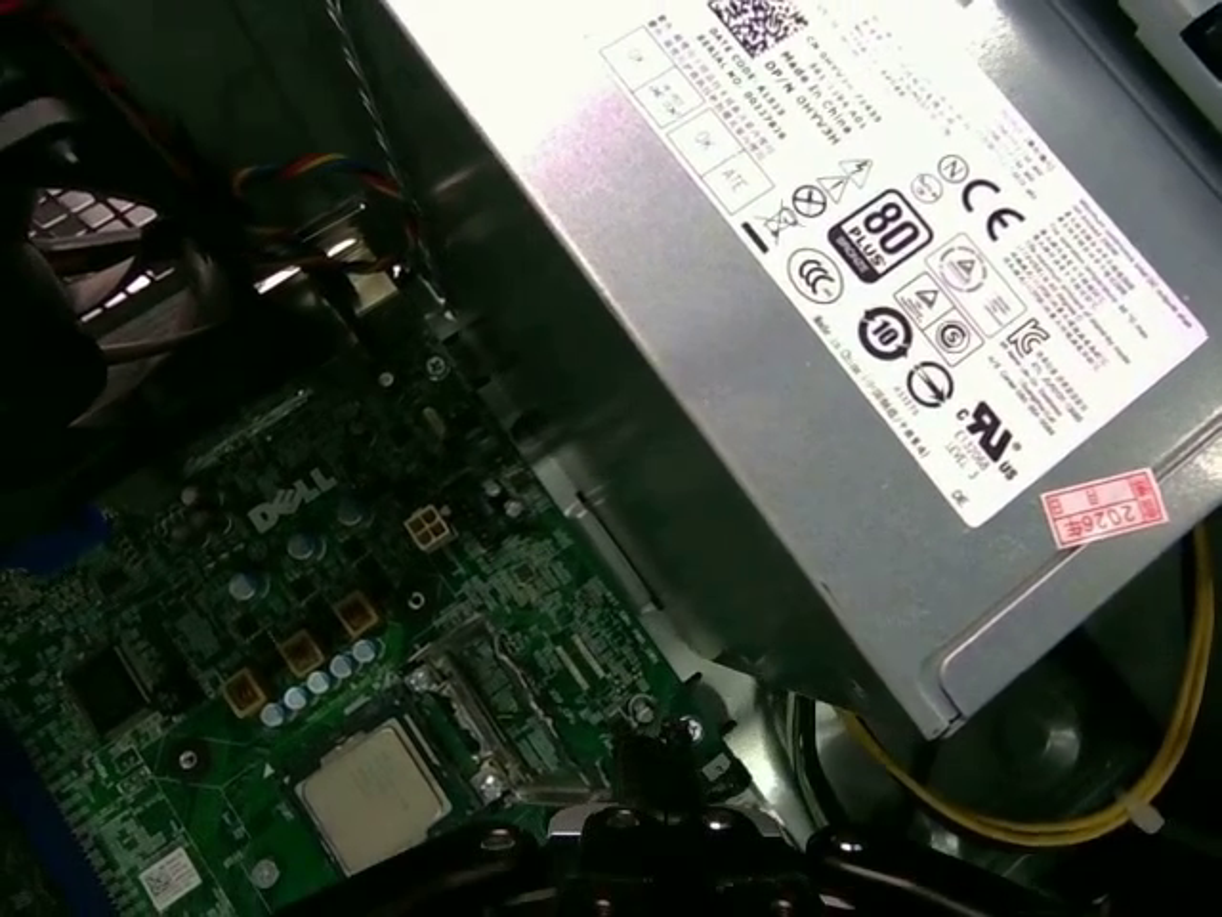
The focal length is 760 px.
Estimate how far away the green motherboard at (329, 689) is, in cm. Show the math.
Actual span: about 15.9 cm
Edges: (84, 855), (570, 528)
Span in pixels = sqrt((570 - 84)^2 + (855 - 528)^2) = 586 px
Depth = focal length * actual span / span in pixels = 760 * 15.9 / 586 = 20.6 cm
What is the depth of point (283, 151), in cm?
15.7
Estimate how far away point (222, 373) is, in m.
0.170
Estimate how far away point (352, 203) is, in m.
0.197
